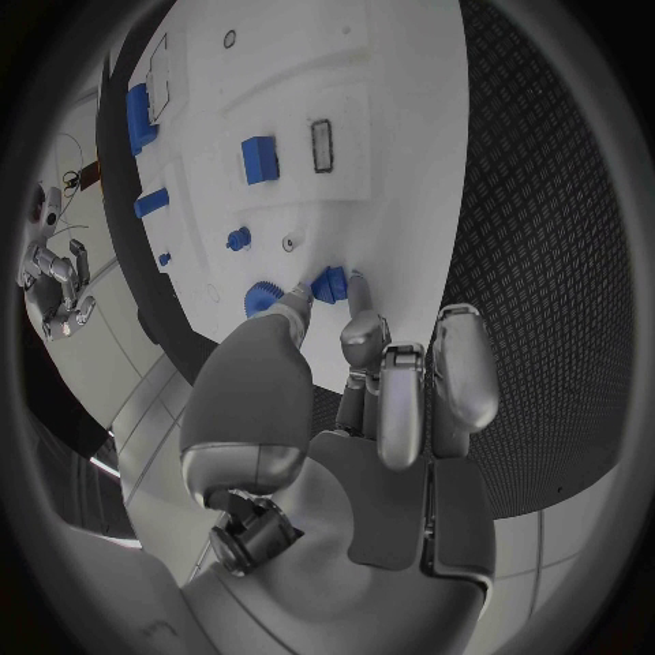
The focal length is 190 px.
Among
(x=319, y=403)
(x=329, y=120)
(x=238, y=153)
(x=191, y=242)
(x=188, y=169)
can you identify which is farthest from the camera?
(x=319, y=403)

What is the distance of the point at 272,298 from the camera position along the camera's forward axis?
151 millimetres

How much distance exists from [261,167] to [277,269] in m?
0.071

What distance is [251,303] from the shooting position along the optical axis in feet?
0.542

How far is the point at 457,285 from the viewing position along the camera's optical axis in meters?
0.102

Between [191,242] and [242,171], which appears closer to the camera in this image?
[242,171]

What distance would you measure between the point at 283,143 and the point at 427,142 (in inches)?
3.13

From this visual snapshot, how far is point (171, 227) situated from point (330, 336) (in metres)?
0.209

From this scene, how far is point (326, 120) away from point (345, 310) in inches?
4.02

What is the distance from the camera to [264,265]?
0.493 ft

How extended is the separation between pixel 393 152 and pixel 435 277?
0.206 feet

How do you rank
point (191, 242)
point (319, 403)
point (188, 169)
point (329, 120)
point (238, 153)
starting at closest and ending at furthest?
point (329, 120) < point (238, 153) < point (188, 169) < point (191, 242) < point (319, 403)

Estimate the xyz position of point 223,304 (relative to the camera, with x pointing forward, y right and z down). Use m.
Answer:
(0.207, -0.133, -0.023)

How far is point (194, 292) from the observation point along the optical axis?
22.3 centimetres

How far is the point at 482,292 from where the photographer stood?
0.314 feet

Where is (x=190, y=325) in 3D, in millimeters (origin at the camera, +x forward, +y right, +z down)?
(308, -279, -5)

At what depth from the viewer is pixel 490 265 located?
3.38 inches

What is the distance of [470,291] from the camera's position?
10.0cm

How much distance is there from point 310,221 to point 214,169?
0.095 meters

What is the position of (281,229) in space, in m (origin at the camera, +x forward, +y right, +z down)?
(0.126, -0.035, -0.058)

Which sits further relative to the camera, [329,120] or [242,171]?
[242,171]

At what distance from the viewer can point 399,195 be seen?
8.6 centimetres

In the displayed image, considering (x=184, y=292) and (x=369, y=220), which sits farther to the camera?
(x=184, y=292)
